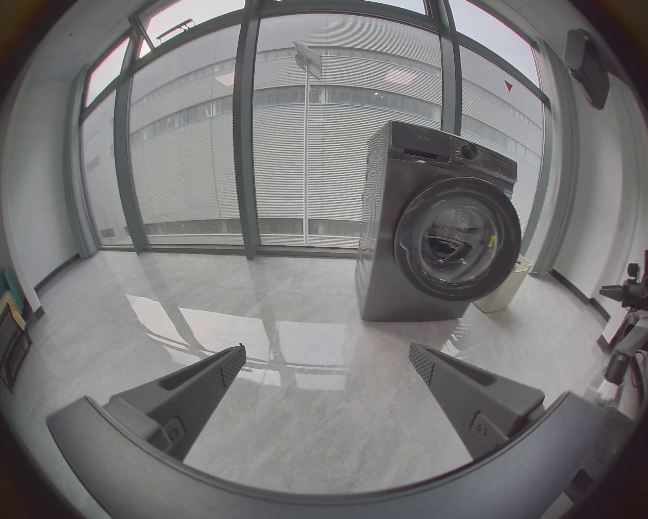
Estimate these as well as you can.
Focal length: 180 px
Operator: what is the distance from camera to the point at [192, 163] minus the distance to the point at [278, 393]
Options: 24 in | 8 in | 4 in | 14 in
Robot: 24 in
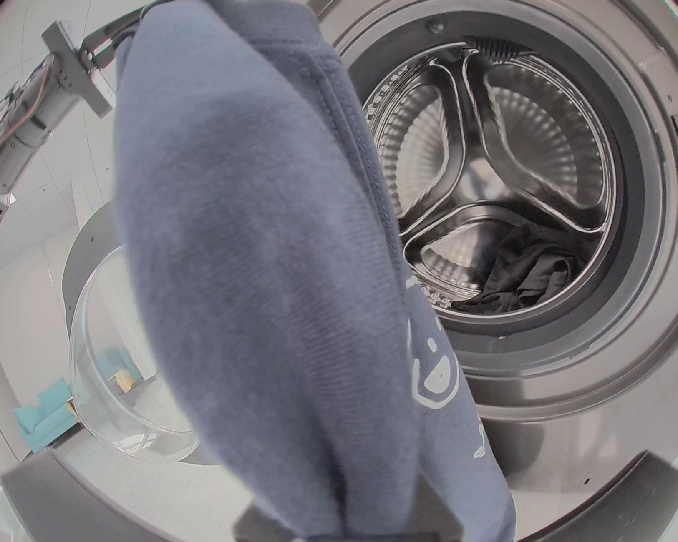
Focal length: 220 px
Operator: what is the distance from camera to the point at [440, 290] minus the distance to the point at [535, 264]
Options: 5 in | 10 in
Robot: 10 in
